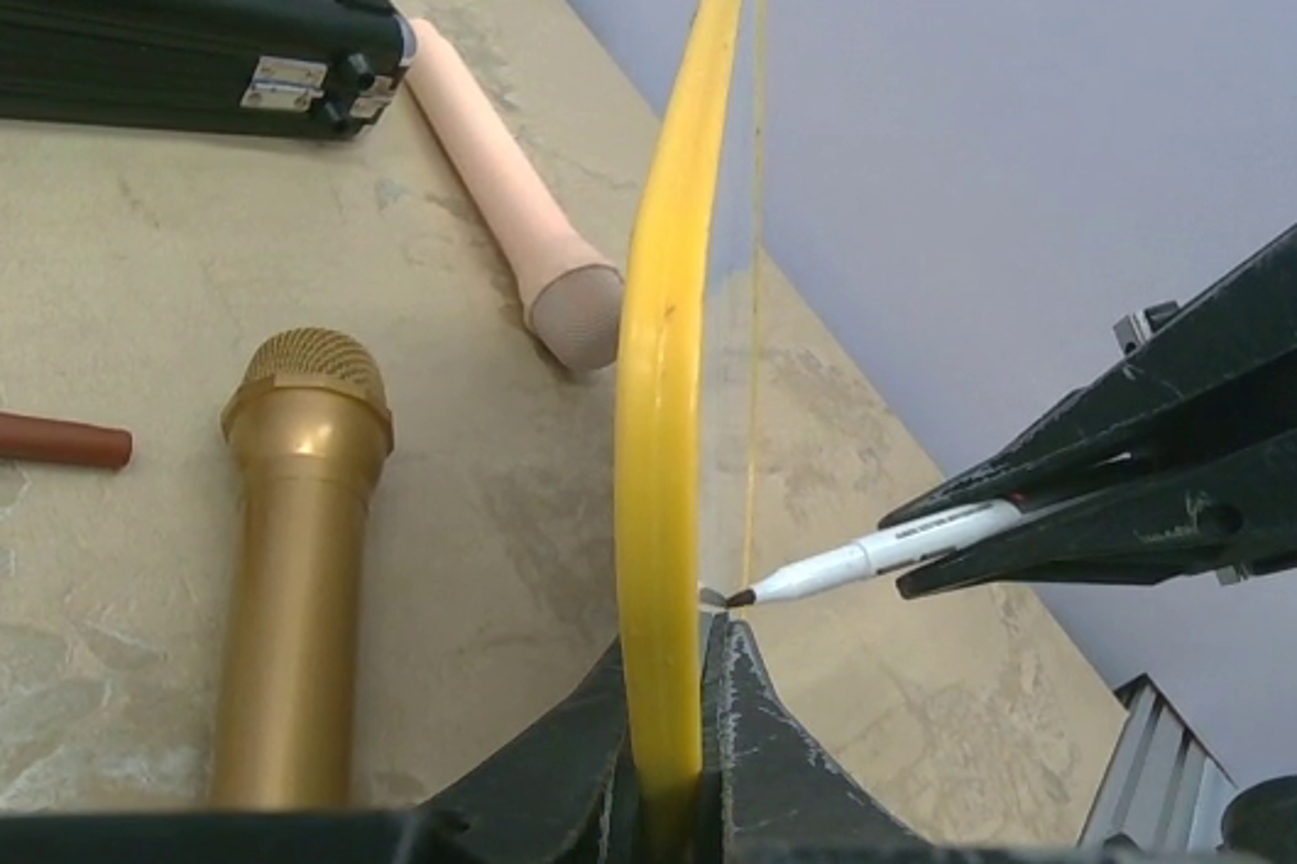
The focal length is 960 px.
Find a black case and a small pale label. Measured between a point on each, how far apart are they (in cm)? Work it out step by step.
Black case: pixel (113, 11), depth ≈ 31.6 cm
Small pale label: pixel (297, 74), depth ≈ 38.5 cm
Difference across the image ≈ 3.1 cm
Depth difference = 38.5 - 31.6 = 6.9 cm
Distance = sqrt(difference across the image^2 + depth difference^2) = sqrt(3.1^2 + 6.9^2) = 7.6 cm
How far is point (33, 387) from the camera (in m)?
0.27
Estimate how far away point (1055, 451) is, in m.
0.23
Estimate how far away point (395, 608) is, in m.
0.31
